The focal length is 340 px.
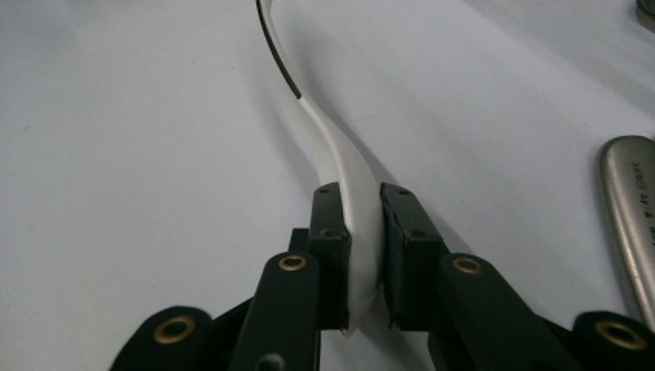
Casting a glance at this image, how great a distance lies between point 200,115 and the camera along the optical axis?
14.8 centimetres

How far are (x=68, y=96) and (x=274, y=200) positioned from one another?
0.428 ft

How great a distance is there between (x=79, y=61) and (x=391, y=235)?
0.641 feet

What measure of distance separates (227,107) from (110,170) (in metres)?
0.057

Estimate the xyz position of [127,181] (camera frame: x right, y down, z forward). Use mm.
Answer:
(-84, -2, 140)

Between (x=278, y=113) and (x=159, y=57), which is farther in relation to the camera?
(x=159, y=57)

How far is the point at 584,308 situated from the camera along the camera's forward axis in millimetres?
93

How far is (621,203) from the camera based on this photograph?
99mm

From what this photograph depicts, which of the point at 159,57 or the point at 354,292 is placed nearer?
the point at 354,292

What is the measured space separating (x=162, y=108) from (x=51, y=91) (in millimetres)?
71

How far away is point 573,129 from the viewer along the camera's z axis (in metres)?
0.115

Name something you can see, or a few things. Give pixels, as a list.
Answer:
- white spoon (332, 147)

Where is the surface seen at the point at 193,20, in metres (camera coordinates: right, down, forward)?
(-0.070, -0.087, 0.176)

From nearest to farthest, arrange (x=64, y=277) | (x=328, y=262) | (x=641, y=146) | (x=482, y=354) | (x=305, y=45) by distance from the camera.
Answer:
(x=482, y=354) → (x=328, y=262) → (x=641, y=146) → (x=64, y=277) → (x=305, y=45)

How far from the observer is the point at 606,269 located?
0.096 meters

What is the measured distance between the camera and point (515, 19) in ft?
0.455

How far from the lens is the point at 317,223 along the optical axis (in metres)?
0.077

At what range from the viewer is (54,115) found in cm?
16.5
